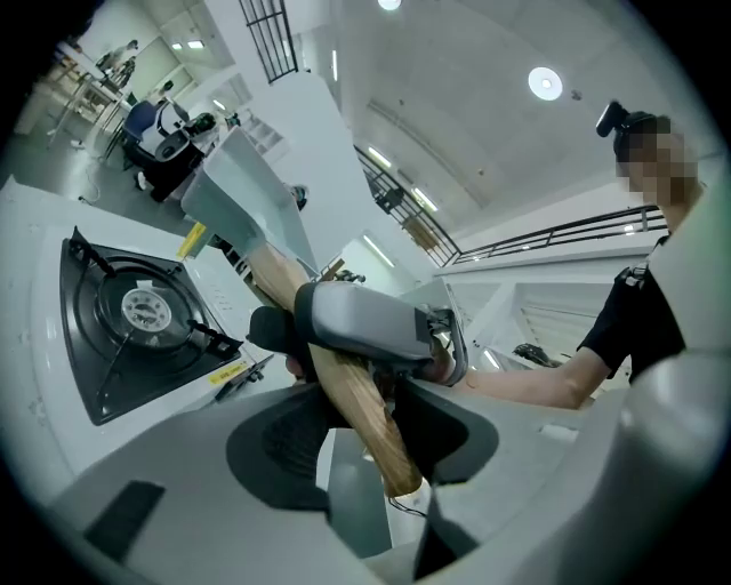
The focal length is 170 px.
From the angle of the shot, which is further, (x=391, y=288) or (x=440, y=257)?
(x=391, y=288)

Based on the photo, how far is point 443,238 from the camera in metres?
4.539

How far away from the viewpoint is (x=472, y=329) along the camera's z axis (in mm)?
1710

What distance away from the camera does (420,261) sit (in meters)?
4.096

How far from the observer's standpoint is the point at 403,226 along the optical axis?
4.099m

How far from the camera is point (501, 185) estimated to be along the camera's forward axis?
11.872 ft

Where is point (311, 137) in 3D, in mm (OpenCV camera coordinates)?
(-880, -2617, 2211)

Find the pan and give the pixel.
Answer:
(246, 206)

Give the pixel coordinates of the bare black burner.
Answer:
[143,309]

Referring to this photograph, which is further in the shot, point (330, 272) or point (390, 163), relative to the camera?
point (390, 163)

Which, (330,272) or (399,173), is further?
(399,173)

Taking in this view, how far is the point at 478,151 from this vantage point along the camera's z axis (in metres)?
3.421

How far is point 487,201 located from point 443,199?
1724 mm

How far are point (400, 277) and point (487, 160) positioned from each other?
13.912 ft

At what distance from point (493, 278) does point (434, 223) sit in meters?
2.612

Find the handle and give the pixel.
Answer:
(343,387)

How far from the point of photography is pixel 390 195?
413.7cm

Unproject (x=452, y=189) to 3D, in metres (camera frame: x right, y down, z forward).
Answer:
(3.111, -3.744, 5.143)

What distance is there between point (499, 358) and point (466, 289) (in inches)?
65.04

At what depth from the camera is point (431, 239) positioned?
417.8 centimetres
